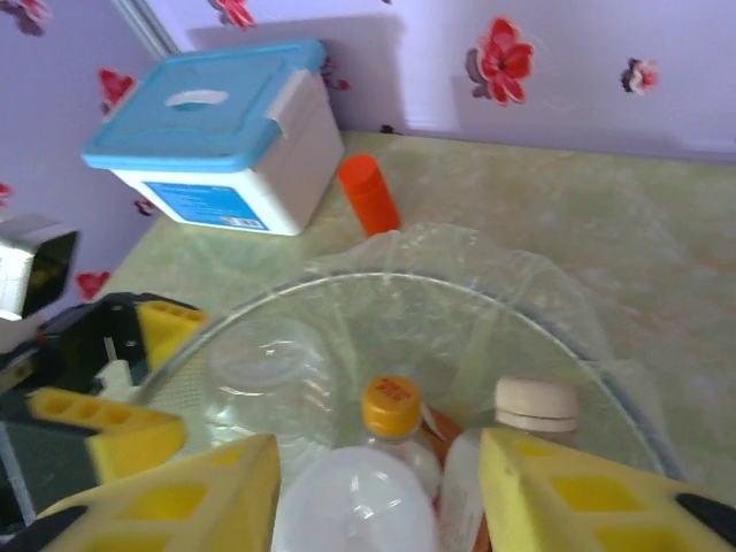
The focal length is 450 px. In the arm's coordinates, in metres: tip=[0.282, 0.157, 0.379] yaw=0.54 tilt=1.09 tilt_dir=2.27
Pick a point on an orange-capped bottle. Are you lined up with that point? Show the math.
Orange-capped bottle: at (391, 405)
Going straight down, the gripper lands: below the image
Error right in the image ≈ -0.029 m
Error up in the image ≈ 0.056 m
Image right, in the arm's axes = (cos(yaw), sin(yaw)) = (cos(0.54), sin(0.54)) = (0.858, 0.514)
Image up, in the arm's axes = (-sin(yaw), cos(yaw)) = (-0.514, 0.858)
Move = error right × image right + error up × image up = -0.029 × (0.858, 0.514) + 0.056 × (-0.514, 0.858) = (-0.054, 0.033) m
Goal = tip + move = (0.282, 0.157) + (-0.054, 0.033) = (0.228, 0.190) m
Distance to move = √((-0.054)² + 0.033²) = 0.063 m
Lined up (within 0.02 m)? 0.063 ≥ 0.02, so no
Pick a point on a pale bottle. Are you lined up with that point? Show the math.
Pale bottle: at (358, 500)
Going straight down, the gripper lands: below the image
Error right in the image ≈ -0.026 m
Error up in the image ≈ 0.003 m
Image right, in the arm's axes = (cos(yaw), sin(yaw)) = (cos(0.54), sin(0.54)) = (0.858, 0.514)
Image up, in the arm's axes = (-sin(yaw), cos(yaw)) = (-0.514, 0.858)
Move = error right × image right + error up × image up = -0.026 × (0.858, 0.514) + 0.003 × (-0.514, 0.858) = (-0.024, -0.011) m
Goal = tip + move = (0.282, 0.157) + (-0.024, -0.011) = (0.258, 0.146) m
Distance to move = √((-0.024)² + (-0.011)²) = 0.026 m
Lined up (within 0.02 m)? 0.026 ≥ 0.02, so no
